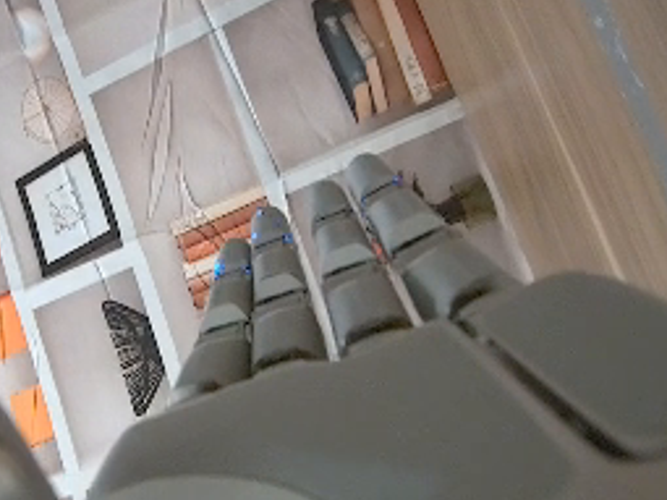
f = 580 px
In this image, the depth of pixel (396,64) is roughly 0.57 m.
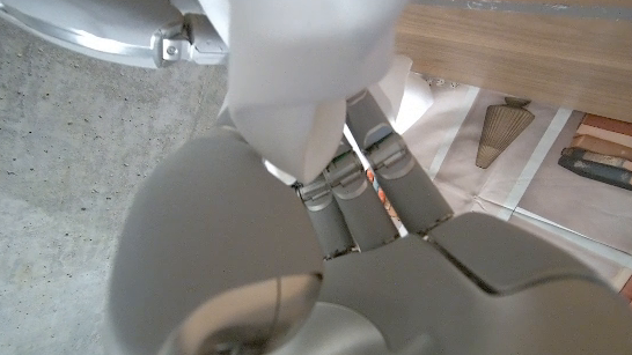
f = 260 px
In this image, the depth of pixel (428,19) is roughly 0.39 m.
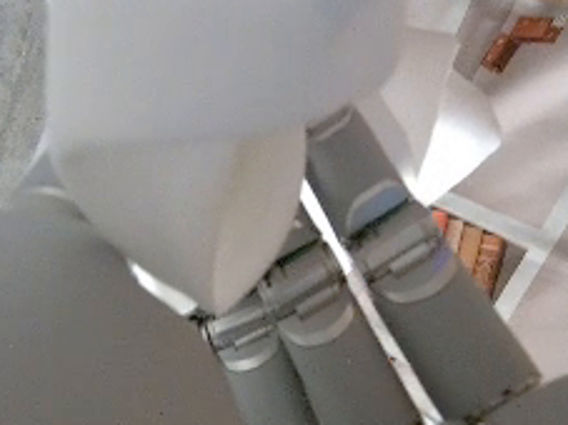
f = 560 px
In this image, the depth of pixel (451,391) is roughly 0.09 m.
